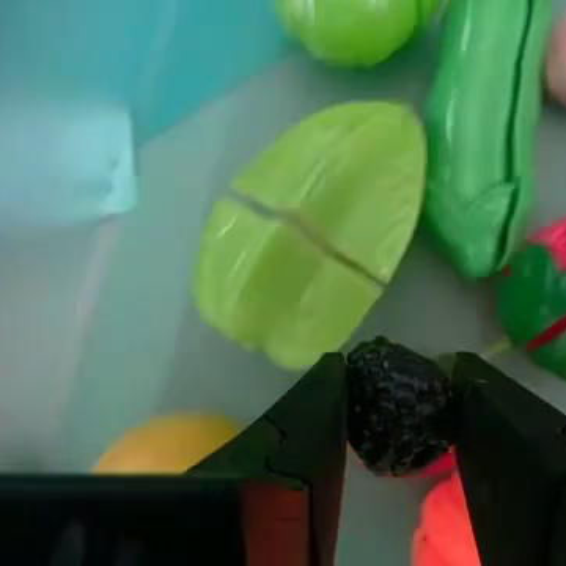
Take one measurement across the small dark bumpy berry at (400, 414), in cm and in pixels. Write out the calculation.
Real size ≈ 2.4 cm
Edges: (400, 346), (400, 474)
Size in the image = 474 - 346 = 128 px
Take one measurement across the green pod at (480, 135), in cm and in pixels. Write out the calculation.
Real size ≈ 2.9 cm
Edges: (427, 131), (535, 141)
Size in the image = √((535 - 427)² + (141 - 131)²) = 108 px
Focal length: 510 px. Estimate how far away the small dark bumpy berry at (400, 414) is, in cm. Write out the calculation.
Distance from the camera = focal length × real size / size in the image = 510 × 2.4 / 128 = 9.6 cm
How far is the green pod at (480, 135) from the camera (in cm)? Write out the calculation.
Distance from the camera = focal length × real size / size in the image = 510 × 2.9 / 108 = 13.7 cm
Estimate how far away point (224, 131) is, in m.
0.168
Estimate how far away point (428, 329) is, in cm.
15.9
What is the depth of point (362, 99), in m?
0.167
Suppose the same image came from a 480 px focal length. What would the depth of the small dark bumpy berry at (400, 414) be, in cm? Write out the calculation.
Distance from the camera = focal length × real size / size in the image = 480 × 2.4 / 128 = 9.0 cm
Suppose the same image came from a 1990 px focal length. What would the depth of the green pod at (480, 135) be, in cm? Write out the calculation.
Distance from the camera = focal length × real size / size in the image = 1990 × 2.9 / 108 = 53.4 cm
